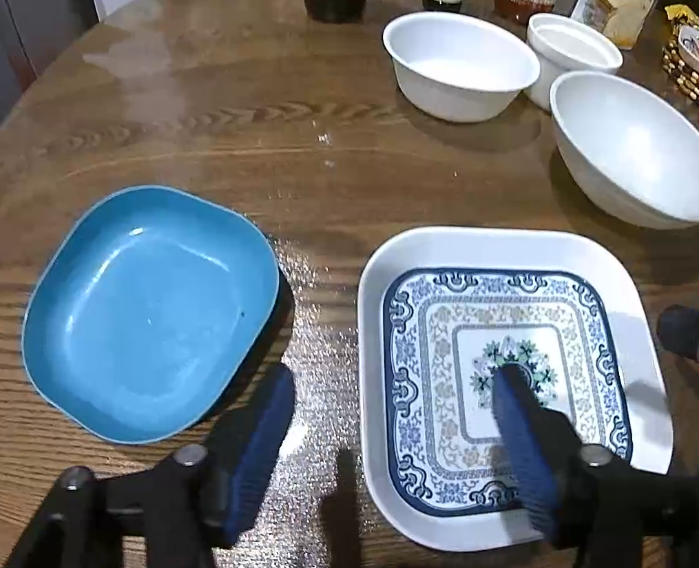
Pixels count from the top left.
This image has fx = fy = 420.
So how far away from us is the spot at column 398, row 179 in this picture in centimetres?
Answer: 25.7 cm.
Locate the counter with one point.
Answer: column 260, row 125
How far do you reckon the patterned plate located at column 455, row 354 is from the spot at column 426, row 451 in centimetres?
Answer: 4.9 cm.
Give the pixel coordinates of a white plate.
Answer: column 604, row 256
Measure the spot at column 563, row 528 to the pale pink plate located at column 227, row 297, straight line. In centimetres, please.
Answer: Can't see any pale pink plate.
